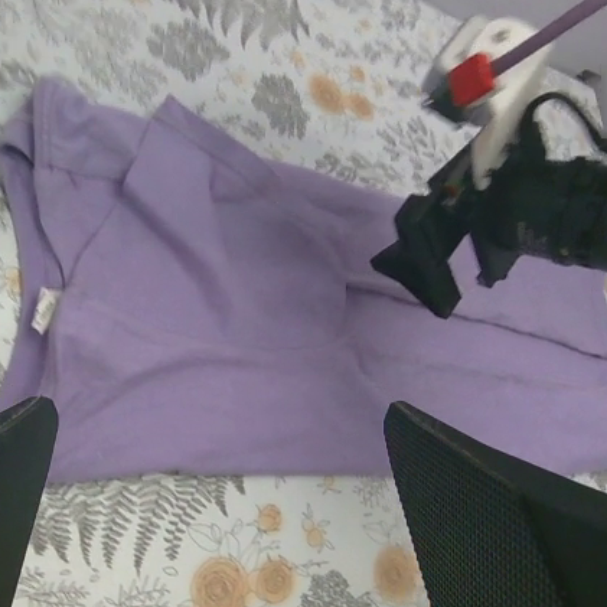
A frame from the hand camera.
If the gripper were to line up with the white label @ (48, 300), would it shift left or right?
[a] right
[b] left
b
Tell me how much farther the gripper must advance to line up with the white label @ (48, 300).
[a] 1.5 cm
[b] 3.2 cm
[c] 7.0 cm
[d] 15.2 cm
d
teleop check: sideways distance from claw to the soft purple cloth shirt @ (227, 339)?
0.5 cm to the right
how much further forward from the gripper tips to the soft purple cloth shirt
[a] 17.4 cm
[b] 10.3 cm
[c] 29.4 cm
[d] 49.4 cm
a
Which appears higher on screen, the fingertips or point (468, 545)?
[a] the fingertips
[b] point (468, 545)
a
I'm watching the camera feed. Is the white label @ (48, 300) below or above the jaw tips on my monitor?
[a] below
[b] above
b
